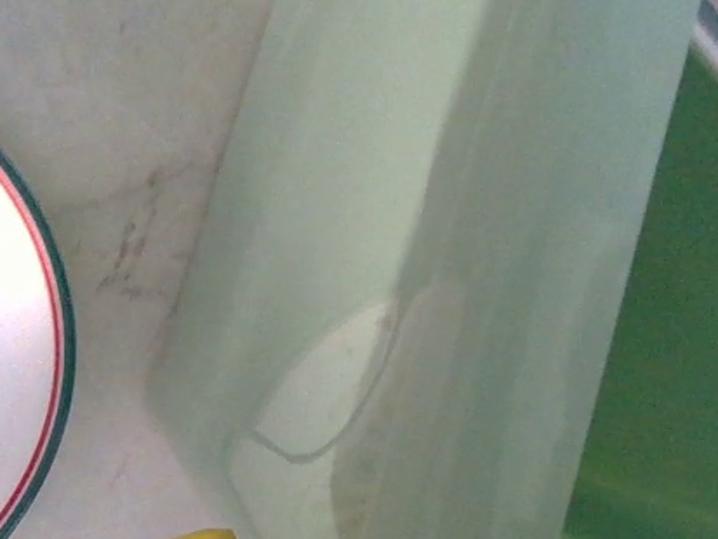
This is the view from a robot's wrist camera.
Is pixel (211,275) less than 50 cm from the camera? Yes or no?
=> Yes.
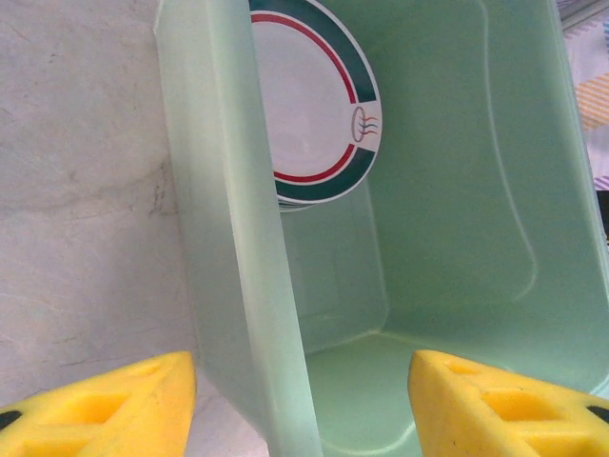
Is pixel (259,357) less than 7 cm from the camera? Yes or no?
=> No.
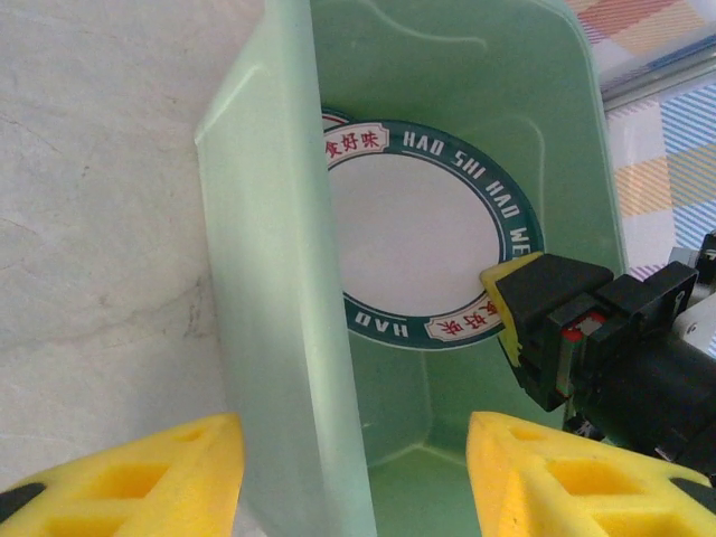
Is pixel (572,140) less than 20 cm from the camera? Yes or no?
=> No.
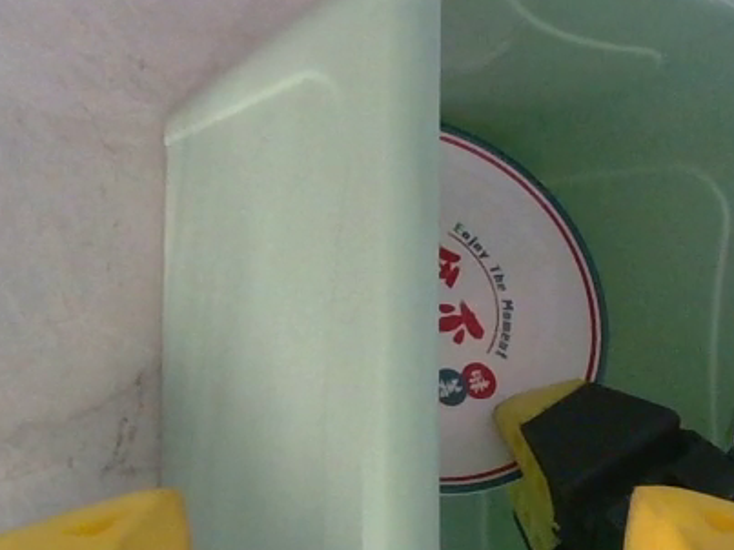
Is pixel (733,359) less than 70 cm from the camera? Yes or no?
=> Yes.
